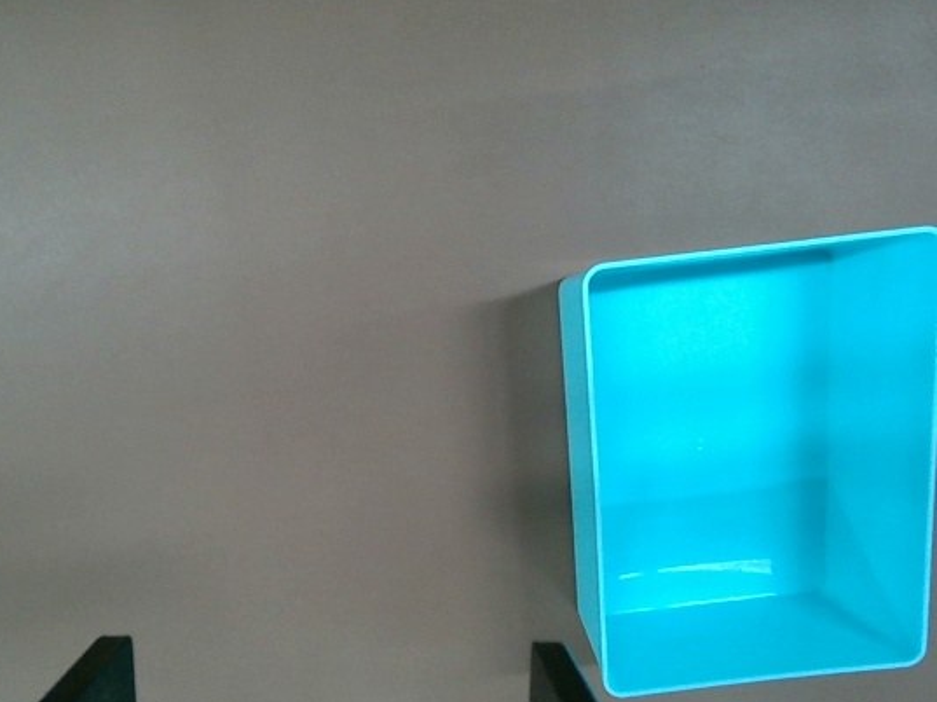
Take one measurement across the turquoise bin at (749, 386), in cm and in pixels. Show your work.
Physical span ≈ 33.5 cm
Opposite edges: (746, 248), (772, 679)
Span in pixels = √((772 - 746)² + (679 - 248)²) = 432 px
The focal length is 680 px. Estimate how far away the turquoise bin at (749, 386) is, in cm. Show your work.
Distance = focal length × physical span / span in pixels = 680 × 33.5 / 432 = 52.7 cm
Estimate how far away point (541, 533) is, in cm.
58.6
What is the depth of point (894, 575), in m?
0.536
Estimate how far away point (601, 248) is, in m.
0.539
